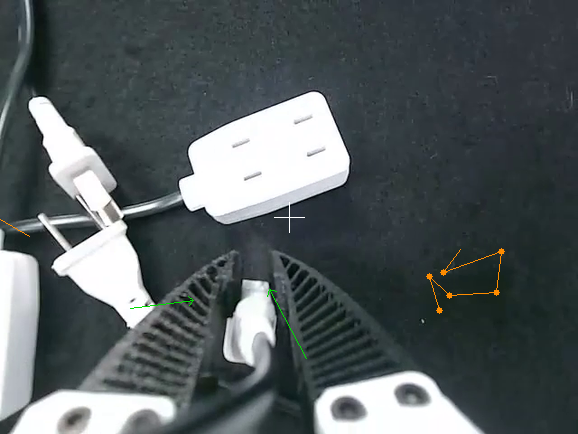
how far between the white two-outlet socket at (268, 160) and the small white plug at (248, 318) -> Roughly 5.4 centimeters.
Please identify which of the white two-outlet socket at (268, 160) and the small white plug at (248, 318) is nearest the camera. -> The small white plug.
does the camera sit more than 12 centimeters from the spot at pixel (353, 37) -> Yes.
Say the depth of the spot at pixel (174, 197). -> Roughly 15.0 centimeters.
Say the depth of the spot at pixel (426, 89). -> Roughly 16.6 centimeters.
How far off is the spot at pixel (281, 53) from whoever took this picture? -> Roughly 16.5 centimeters.
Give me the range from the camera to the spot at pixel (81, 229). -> Roughly 15.0 centimeters.
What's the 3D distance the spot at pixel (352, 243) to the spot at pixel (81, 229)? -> Roughly 10.0 centimeters.
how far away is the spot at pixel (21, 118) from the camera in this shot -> Roughly 16.1 centimeters.
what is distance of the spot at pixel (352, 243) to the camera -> Roughly 15.4 centimeters.
